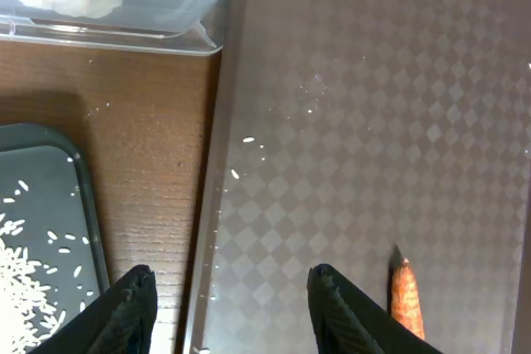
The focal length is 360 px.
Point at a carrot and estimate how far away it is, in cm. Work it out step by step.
Location: (406, 310)
Opposite edges: (390, 302), (417, 298)
Size in the image = sqrt((417 - 390)**2 + (302 - 298)**2) = 27 px
True size ~ 1.9 cm
Distance = focal length * true size / size in the image = 360 * 1.9 / 27 = 25.3 cm
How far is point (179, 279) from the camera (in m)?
0.220
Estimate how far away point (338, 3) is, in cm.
24.7
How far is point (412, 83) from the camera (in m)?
0.267
